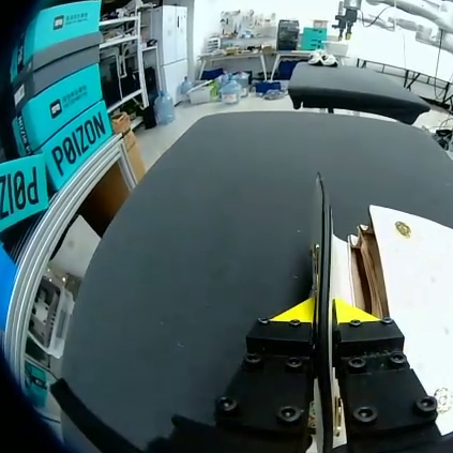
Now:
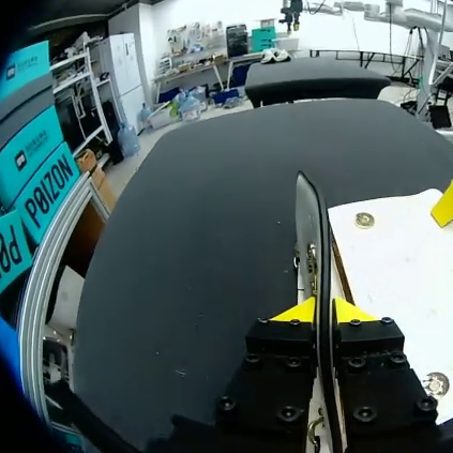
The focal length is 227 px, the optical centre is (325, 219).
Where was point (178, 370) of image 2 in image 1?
[175, 346]
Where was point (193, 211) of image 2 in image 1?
[217, 203]
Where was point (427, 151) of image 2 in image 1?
[450, 190]
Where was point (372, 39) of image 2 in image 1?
[419, 59]
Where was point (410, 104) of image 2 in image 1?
[446, 132]
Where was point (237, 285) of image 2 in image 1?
[246, 283]
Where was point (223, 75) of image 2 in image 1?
[268, 66]
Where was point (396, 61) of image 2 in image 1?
[440, 86]
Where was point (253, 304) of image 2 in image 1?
[257, 303]
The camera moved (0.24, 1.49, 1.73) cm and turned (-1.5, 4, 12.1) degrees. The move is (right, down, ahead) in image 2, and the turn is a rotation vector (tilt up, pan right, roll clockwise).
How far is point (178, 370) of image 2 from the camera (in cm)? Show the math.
Match in image 1: (175, 346)
Lens distortion: too large to triangulate
Depth ~ 13.4 cm
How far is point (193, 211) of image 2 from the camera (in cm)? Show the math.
Match in image 1: (217, 203)
Lens distortion: too large to triangulate
Depth ~ 27.3 cm
